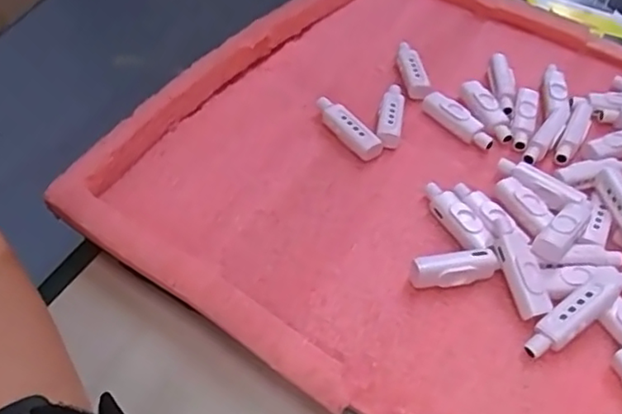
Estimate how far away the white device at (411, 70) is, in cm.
43.9
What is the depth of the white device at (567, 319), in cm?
31.5
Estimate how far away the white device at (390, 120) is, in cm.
40.4
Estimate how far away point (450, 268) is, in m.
0.32
